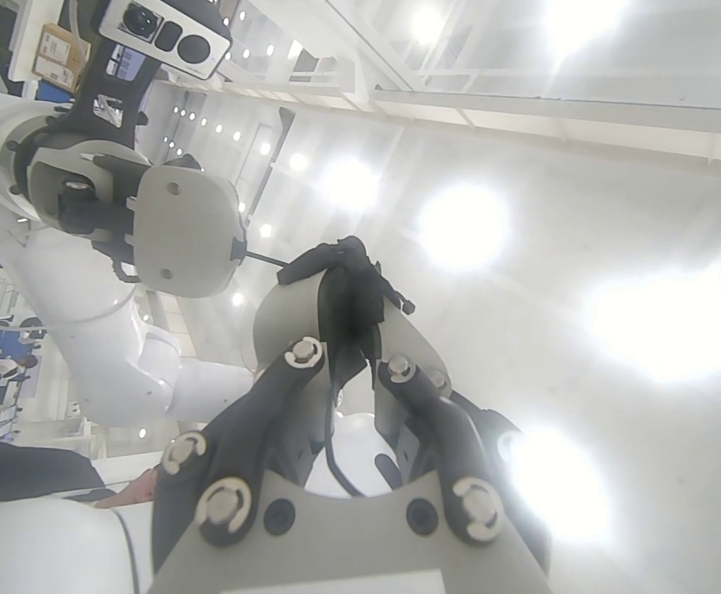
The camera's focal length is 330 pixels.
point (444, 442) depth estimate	8 centimetres
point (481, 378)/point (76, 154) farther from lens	point (481, 378)
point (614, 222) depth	397 centimetres
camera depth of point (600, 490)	423 centimetres
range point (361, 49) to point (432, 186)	257 centimetres
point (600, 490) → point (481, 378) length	185 centimetres
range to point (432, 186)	520 centimetres
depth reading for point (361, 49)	522 centimetres
